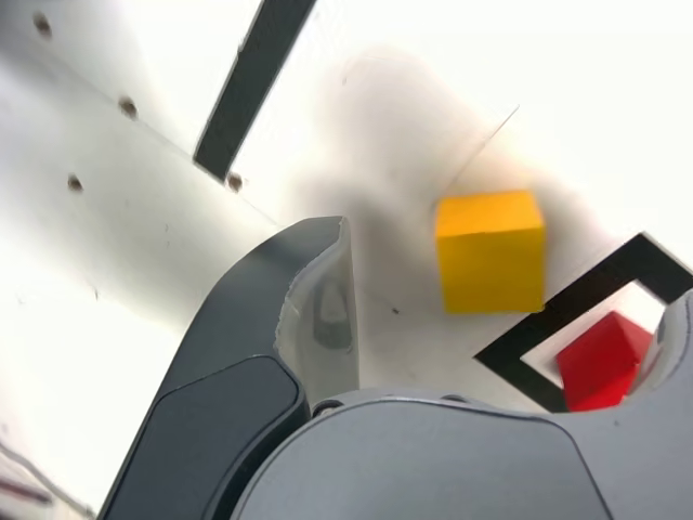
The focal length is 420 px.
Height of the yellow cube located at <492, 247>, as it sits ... 1.6 in
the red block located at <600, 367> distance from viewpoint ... 7.6 in
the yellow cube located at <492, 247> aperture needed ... 1.6 in
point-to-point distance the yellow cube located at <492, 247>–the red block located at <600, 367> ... 3.5 in
